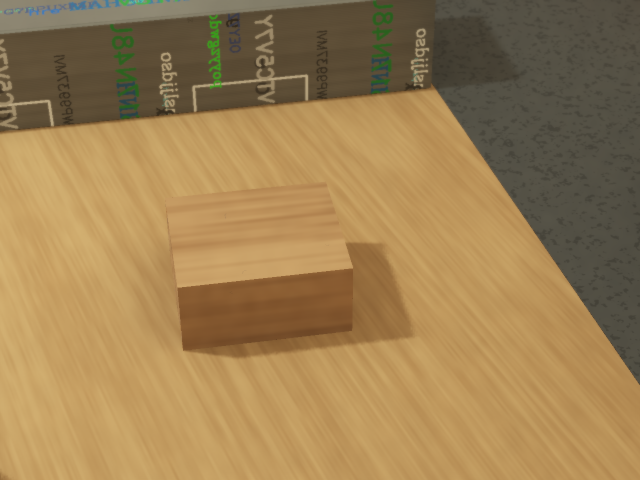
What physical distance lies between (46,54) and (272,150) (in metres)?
0.079

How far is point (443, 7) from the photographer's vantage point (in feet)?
1.667

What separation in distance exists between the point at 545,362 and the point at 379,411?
0.159 feet

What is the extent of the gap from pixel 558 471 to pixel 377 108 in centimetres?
17.2

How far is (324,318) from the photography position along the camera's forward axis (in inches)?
13.85

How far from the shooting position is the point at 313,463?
1.041 feet

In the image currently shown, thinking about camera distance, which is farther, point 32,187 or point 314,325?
point 32,187

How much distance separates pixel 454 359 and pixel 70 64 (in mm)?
167

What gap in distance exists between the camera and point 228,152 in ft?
1.402

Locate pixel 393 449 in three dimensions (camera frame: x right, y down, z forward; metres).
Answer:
(0.018, 0.052, 0.321)

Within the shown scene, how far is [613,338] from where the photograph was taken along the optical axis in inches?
13.91

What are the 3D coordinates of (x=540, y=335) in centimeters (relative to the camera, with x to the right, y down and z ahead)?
(6.0, 2.6, 35.5)

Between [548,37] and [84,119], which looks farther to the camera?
[548,37]

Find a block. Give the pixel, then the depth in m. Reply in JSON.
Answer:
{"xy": [258, 265], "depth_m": 0.344}

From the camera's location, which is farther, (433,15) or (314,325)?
(433,15)

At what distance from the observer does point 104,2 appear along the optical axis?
431 millimetres

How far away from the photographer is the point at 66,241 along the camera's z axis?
38.9 cm

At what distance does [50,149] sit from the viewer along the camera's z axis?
0.429m
